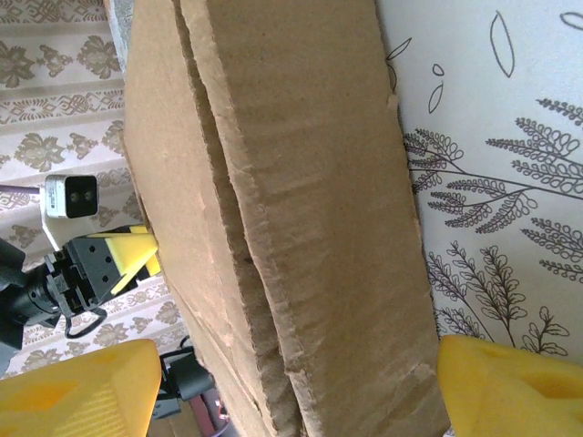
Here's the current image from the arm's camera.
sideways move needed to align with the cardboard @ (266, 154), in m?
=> 0.007 left
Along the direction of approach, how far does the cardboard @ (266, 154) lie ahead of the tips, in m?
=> 0.009
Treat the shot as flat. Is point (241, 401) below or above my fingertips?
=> below
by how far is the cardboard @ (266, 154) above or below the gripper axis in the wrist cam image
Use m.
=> 0.051 up
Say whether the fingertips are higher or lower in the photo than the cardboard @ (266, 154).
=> lower
